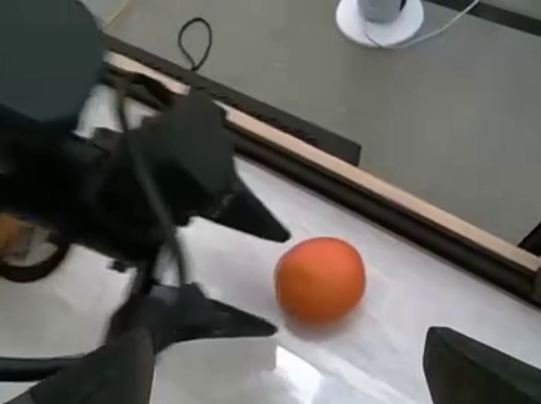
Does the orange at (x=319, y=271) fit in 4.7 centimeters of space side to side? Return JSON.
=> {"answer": false}
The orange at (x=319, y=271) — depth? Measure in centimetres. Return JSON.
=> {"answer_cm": 39.6}
